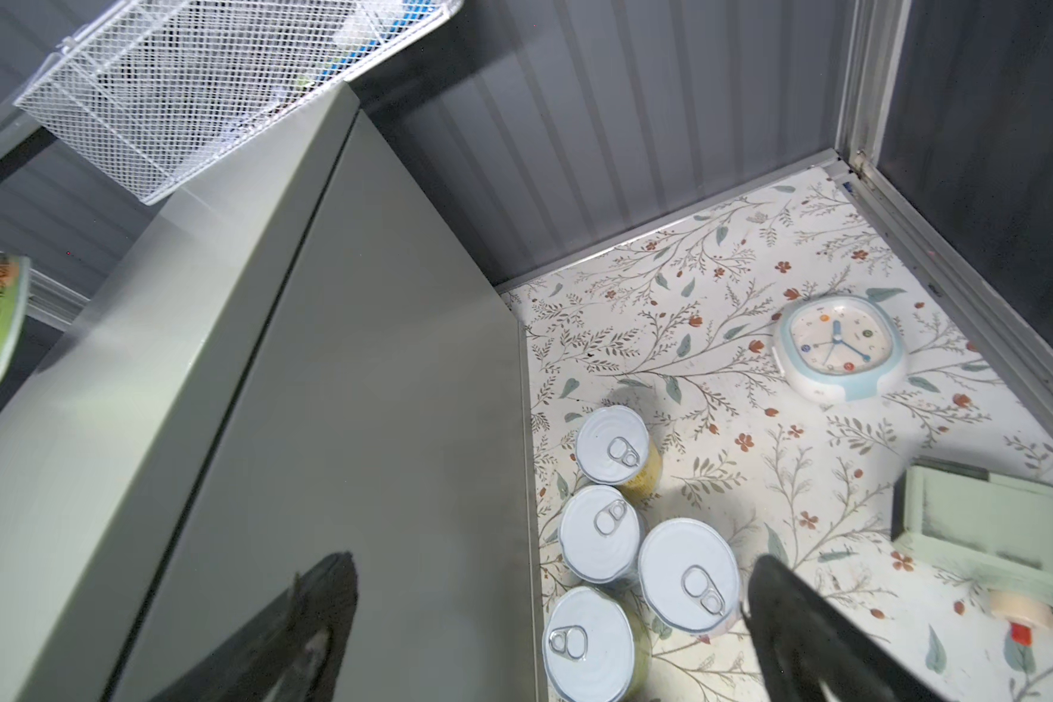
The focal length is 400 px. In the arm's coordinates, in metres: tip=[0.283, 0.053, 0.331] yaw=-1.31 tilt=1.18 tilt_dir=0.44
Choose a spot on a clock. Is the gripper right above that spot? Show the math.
Clock: at (840, 348)
Where the gripper would land: (706, 655)
Gap right in the picture ≈ 0.179 m
Gap up in the picture ≈ 0.213 m
Picture right, in the arm's axes = (cos(yaw), sin(yaw)) = (cos(-1.31), sin(-1.31)) = (0.258, -0.966)
Picture up, in the arm's axes = (-sin(yaw), cos(yaw)) = (0.966, 0.258)
Move = gap right * picture right + gap up * picture up = 0.179 * (0.258, -0.966) + 0.213 * (0.966, 0.258) = (0.252, -0.118) m
Goal = tip + move = (0.283, 0.053) + (0.252, -0.118) = (0.535, -0.065) m
Distance to move = sqrt(0.252^2 + (-0.118)^2) = 0.278 m
Lined up (within 0.02 m)? 0.278 >= 0.02, so no
